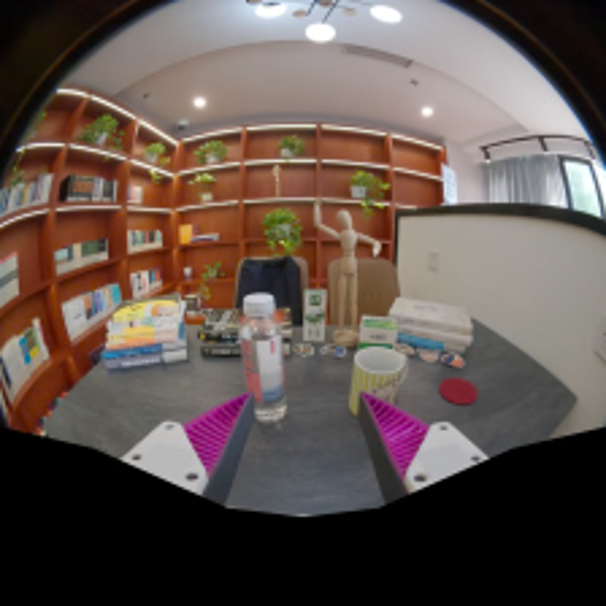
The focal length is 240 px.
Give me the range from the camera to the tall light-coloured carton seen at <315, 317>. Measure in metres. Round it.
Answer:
0.58 metres.
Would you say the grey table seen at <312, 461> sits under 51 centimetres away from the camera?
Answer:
Yes.
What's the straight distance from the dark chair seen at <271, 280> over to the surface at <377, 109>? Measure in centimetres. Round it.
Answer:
223 centimetres.
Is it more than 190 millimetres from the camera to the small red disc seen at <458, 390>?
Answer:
Yes.
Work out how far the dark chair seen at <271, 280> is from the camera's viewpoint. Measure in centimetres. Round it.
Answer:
121 centimetres.
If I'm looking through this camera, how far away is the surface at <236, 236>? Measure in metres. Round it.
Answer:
2.67 metres.
